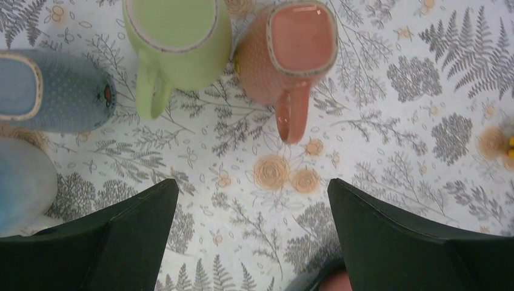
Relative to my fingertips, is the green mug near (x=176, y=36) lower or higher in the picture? Higher.
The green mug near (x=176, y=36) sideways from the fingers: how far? 4.9 centimetres to the left.
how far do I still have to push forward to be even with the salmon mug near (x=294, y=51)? About 7.8 centimetres.
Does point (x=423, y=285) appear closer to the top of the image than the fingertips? No.
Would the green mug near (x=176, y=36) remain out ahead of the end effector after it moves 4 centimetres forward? Yes.
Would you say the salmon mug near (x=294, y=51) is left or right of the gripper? Right.
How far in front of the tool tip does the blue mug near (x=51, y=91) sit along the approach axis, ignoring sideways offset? About 5.7 centimetres.
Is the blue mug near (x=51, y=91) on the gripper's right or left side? Left.
